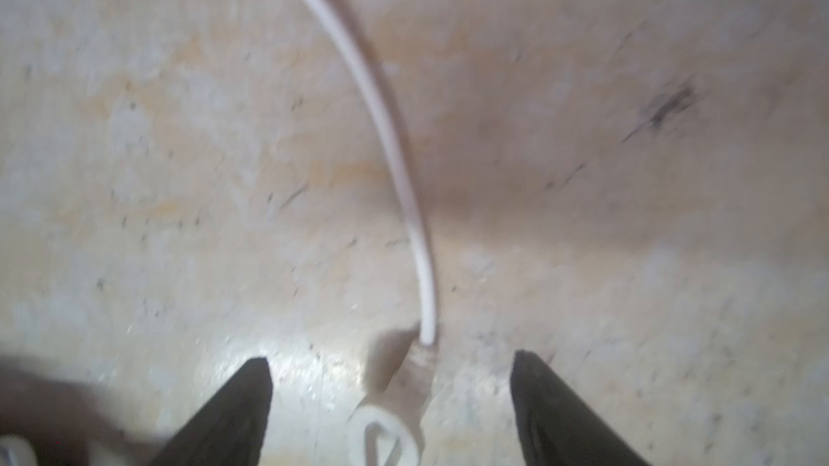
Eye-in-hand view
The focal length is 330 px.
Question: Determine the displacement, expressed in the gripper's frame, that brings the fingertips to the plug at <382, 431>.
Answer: Left: 0.1 in, then down: 2.4 in, then forward: 0.9 in.

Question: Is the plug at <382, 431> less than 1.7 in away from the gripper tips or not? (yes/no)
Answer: No.

